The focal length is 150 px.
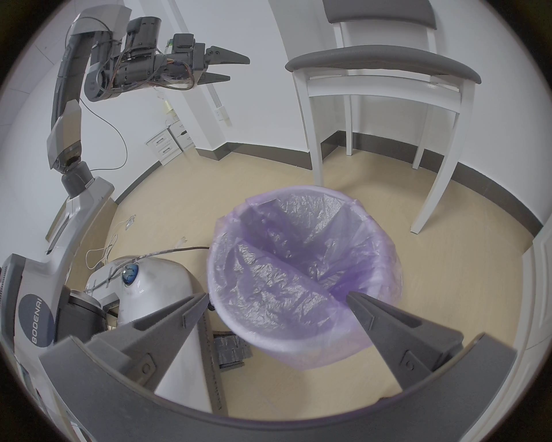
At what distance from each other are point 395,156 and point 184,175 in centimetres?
158.2

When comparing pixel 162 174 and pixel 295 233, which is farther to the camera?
pixel 162 174

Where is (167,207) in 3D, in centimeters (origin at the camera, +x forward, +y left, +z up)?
(92.8, 78.0, 9.8)

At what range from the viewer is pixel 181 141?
1.98 metres

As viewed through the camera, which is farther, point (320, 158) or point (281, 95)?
point (281, 95)

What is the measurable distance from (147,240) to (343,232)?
1.07 m

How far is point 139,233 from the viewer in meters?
0.86

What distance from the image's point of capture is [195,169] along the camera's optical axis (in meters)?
1.22

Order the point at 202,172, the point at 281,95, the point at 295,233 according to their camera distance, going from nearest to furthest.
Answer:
1. the point at 295,233
2. the point at 281,95
3. the point at 202,172

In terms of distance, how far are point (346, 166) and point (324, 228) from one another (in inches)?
21.49

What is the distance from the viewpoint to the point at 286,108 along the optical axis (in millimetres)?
521

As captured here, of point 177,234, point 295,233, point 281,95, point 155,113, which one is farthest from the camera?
point 155,113

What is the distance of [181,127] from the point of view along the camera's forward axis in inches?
73.68

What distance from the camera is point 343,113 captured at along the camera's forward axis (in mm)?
605

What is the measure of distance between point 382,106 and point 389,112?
4.0 cm

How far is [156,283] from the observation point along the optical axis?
8.23 inches

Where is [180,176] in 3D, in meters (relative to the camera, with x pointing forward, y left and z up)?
(1.253, 0.913, 0.429)

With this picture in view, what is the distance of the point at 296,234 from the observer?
24.8 centimetres

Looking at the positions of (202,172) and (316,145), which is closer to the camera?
(316,145)

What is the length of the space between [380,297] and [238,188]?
2.480 feet

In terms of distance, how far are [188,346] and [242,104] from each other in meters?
0.95

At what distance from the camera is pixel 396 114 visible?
17.07 inches

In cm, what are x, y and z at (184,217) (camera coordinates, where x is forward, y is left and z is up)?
(76.6, 51.6, 2.2)
